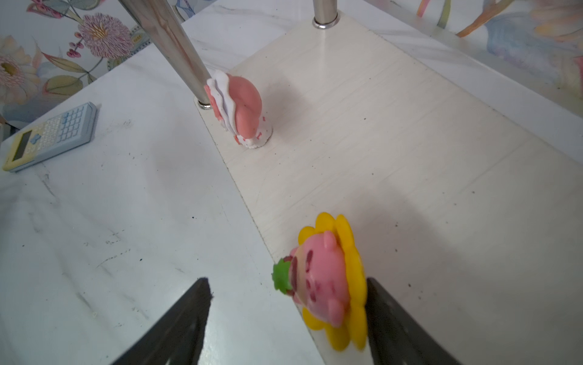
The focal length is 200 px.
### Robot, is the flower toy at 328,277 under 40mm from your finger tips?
Yep

